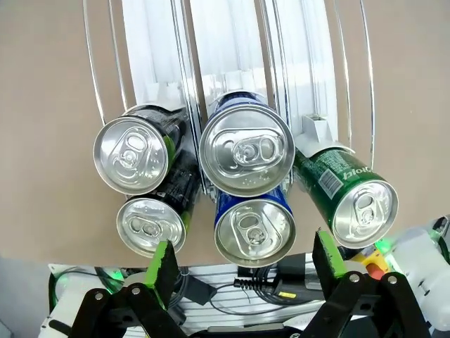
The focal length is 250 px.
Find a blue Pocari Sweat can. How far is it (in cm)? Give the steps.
Pixel: (254, 228)
Endpoints: (214, 231), (294, 225)
Apparent span = sqrt((294 - 214)^2 + (231 - 225)^2) = 80 px
Physical span ≈ 4.9 cm
Depth = focal length * physical span / apparent span = 250 * 4.9 / 80 = 15.3 cm
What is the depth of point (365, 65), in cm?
24.2
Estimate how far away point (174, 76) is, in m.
0.247
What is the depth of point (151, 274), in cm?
11.8
